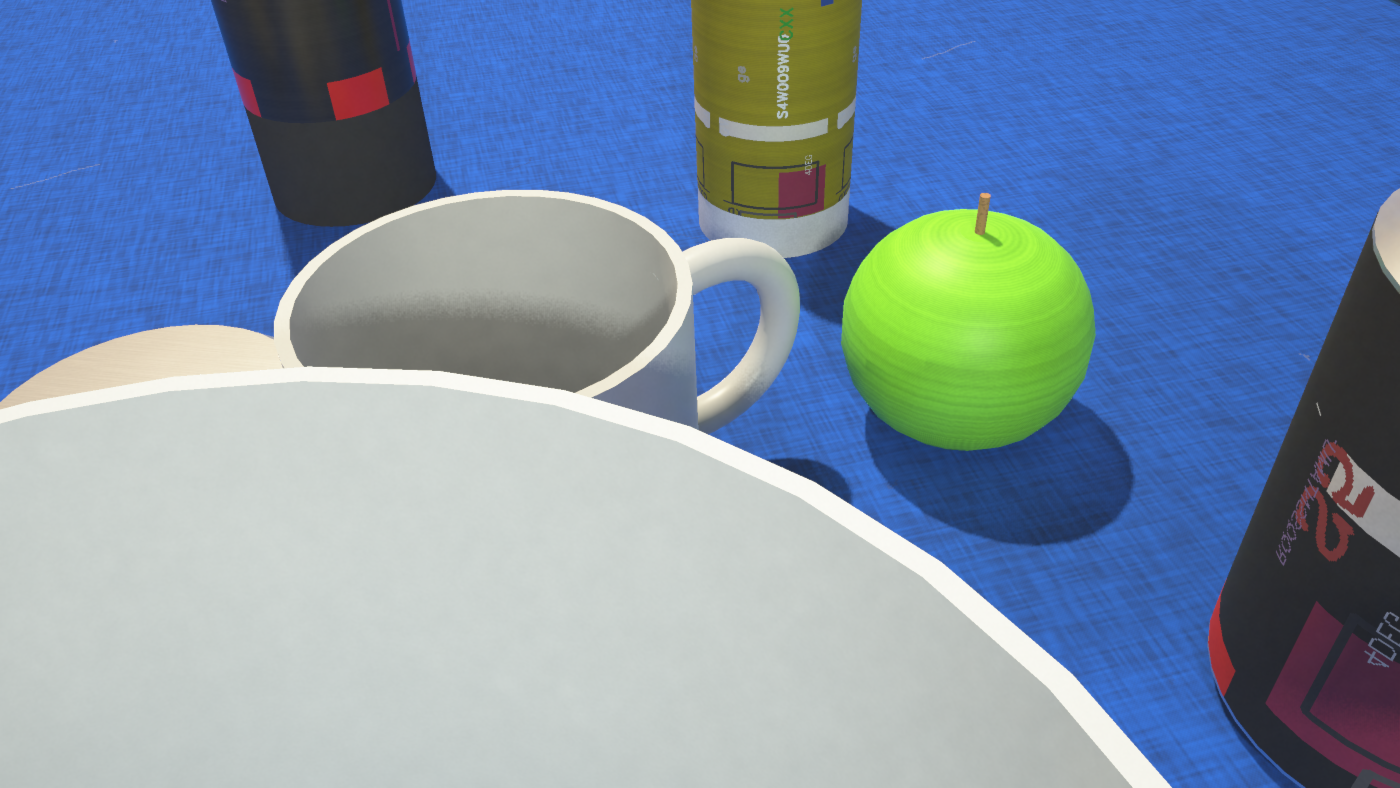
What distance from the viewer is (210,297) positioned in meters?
0.364

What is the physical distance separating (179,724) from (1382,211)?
21.3 centimetres

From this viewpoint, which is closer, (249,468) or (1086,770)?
(1086,770)

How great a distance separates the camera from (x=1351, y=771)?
20.4 centimetres

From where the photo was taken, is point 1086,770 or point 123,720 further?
point 123,720

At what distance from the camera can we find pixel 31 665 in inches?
6.30

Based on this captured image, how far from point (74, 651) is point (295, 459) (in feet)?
0.155

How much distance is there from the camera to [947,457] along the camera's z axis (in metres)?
0.295

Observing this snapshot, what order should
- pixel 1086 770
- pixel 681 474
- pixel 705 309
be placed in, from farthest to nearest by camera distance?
pixel 705 309
pixel 681 474
pixel 1086 770

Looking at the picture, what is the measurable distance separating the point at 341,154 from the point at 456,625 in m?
0.254

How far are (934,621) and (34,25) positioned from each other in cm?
60.3

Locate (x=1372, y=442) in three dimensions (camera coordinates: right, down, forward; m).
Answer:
(0.107, 0.008, 0.177)

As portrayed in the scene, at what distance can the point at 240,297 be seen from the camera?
36.4 cm

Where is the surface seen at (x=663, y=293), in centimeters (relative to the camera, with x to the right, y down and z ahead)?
(-0.8, -2.2, 24.8)

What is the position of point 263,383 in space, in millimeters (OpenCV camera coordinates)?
(-56, -1, 143)

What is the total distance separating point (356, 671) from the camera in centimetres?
17.9

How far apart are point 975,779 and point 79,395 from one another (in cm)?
11.9

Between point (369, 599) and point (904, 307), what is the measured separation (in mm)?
148

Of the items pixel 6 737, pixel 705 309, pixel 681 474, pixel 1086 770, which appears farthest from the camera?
pixel 705 309

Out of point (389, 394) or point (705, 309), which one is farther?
point (705, 309)

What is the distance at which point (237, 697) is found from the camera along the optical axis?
178 mm

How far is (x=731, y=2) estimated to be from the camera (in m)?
0.321

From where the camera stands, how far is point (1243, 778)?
0.222m
